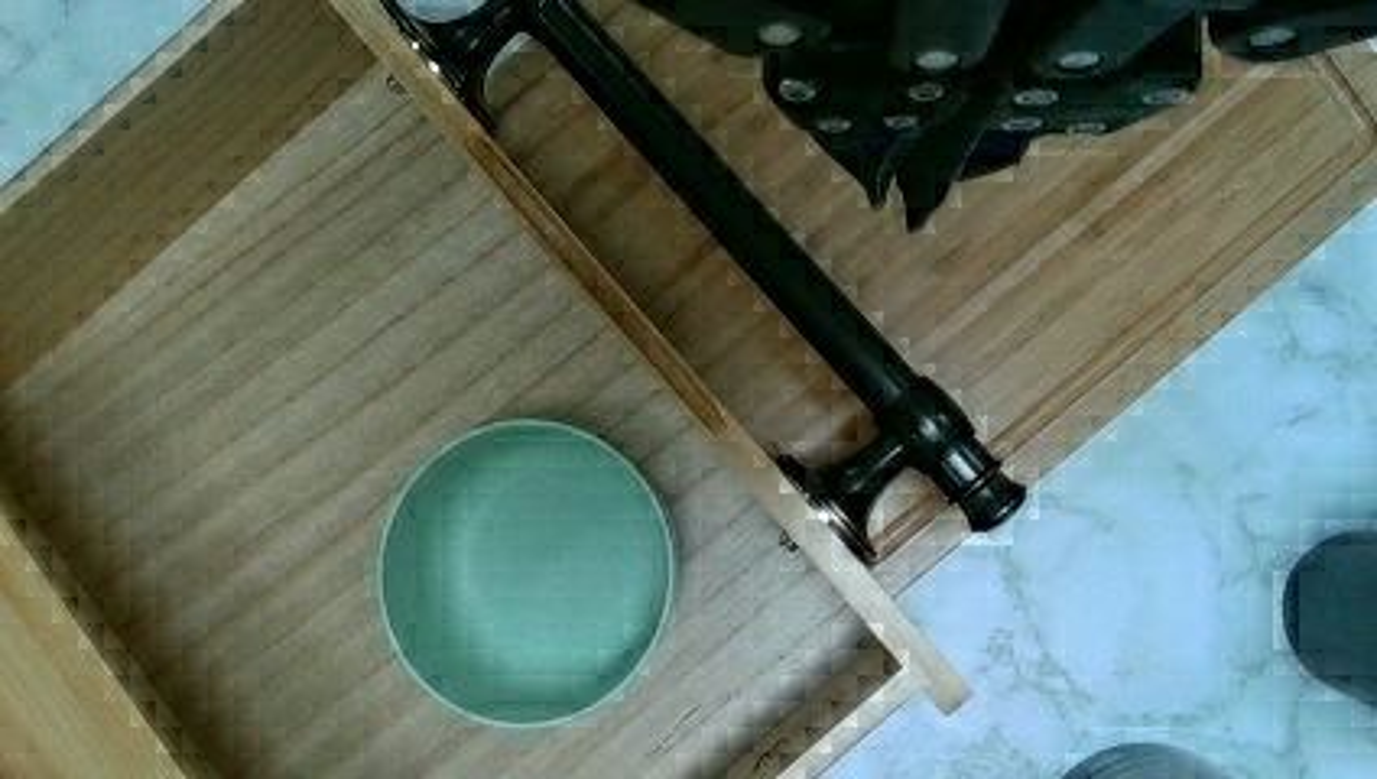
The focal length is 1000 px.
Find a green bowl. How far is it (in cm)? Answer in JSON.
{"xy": [527, 540], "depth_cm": 42.1}
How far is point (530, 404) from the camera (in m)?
0.434
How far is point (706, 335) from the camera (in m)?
0.437
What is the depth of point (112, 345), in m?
0.454
